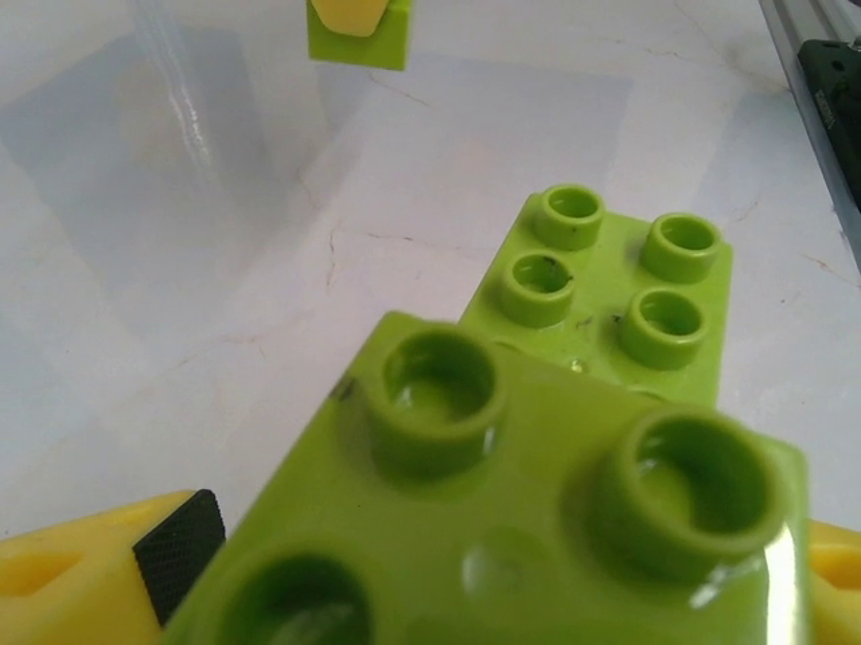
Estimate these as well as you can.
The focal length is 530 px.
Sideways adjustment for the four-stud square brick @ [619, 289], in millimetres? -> right by 24
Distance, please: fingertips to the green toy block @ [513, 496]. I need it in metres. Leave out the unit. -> 0.056
